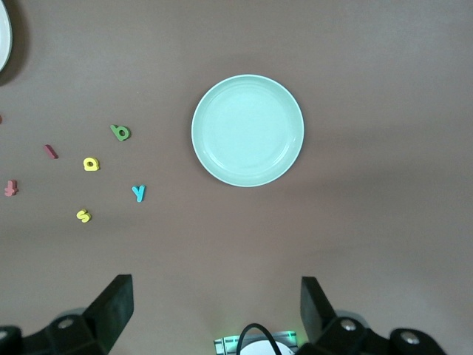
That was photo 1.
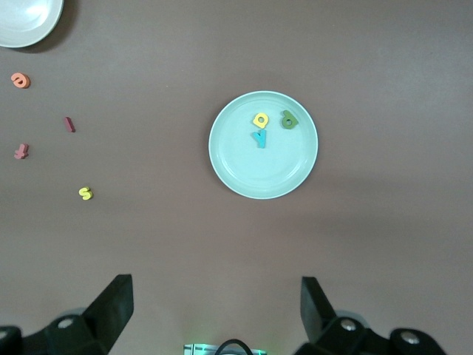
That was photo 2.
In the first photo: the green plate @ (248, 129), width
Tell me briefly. Something like 7.8 inches.
